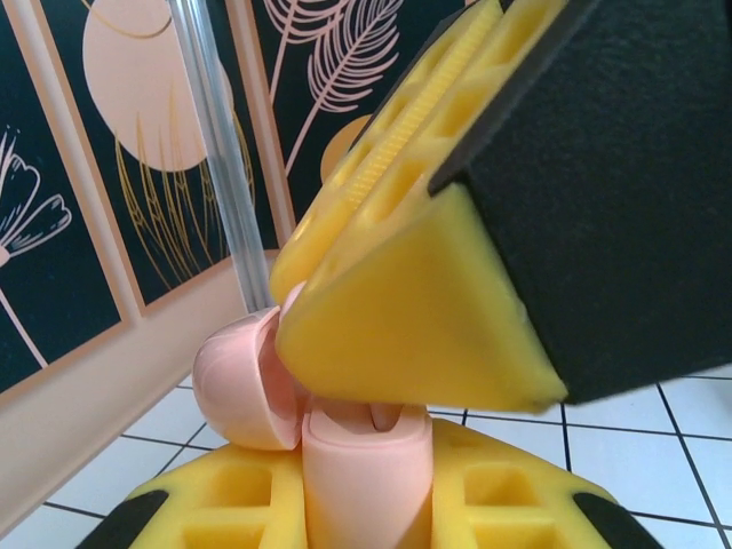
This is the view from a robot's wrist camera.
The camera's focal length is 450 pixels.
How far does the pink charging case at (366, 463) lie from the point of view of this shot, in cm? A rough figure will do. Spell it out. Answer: Seven centimetres
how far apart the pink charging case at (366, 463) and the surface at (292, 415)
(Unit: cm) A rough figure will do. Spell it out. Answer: Two centimetres
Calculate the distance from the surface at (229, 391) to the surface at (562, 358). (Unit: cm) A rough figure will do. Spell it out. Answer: Five centimetres
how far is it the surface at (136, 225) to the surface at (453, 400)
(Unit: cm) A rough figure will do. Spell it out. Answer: Sixty-four centimetres
